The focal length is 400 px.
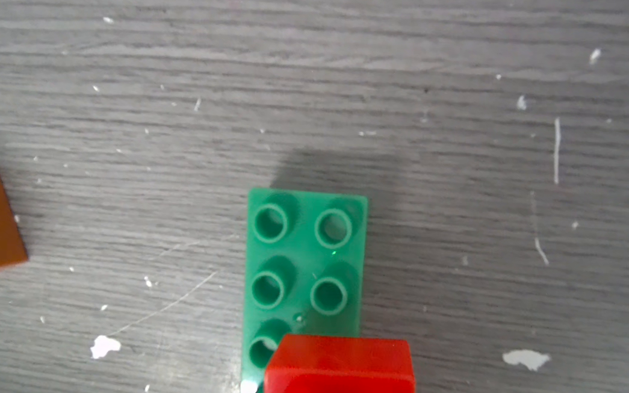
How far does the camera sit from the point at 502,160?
112mm

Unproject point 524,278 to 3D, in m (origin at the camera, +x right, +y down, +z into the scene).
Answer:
(0.061, 0.022, 0.111)

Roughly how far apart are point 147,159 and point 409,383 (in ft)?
0.336

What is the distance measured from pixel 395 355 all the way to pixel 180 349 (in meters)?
0.080

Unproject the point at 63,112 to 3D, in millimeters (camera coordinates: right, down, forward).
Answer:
(-80, -24, 140)

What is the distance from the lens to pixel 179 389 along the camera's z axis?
5.31 inches

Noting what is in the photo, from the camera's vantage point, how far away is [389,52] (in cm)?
11.8

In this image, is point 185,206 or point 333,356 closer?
point 333,356

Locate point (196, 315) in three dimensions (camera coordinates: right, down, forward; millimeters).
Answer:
(-38, 37, 133)

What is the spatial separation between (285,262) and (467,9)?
81 millimetres

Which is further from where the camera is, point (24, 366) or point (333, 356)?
point (24, 366)

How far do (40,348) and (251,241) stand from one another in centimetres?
9.6

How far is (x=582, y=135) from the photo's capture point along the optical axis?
108mm

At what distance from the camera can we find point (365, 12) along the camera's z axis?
4.69 inches

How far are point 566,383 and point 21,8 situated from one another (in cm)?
20.0

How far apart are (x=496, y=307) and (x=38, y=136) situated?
6.06 inches

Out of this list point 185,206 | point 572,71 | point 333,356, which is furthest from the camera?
point 185,206

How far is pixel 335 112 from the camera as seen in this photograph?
0.399ft

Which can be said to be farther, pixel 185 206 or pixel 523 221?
pixel 185 206

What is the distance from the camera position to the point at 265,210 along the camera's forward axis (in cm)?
10.6

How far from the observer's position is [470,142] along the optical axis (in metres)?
0.114

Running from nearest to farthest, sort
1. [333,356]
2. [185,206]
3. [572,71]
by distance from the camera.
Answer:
[333,356] < [572,71] < [185,206]

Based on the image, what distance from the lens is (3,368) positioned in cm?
14.9
